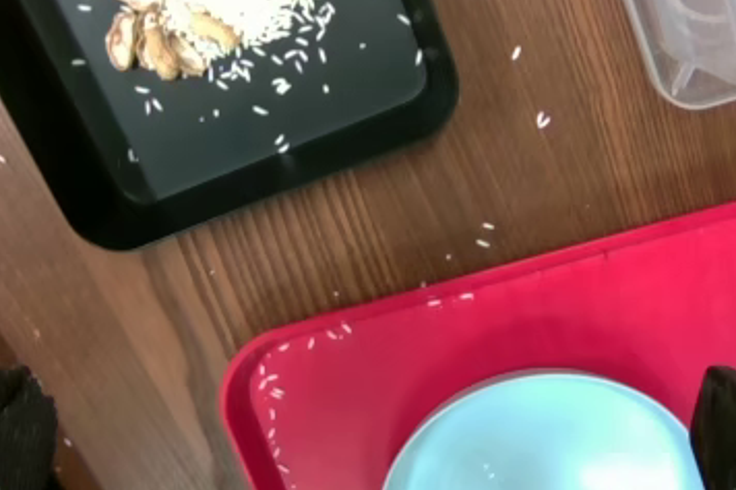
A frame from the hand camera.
For the black tray located at column 203, row 166, what's the left/right correction for the gripper, in centimeters? Format: JSON Positive means right.
=> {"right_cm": -8.5}
remaining end effector advance to the light blue plate located at column 548, row 455, in centimeters? Format: JSON
=> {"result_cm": 19.3}
In the image, to point at the light blue plate located at column 548, row 455, up or down for the end effector? Format: JSON
=> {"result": "down"}
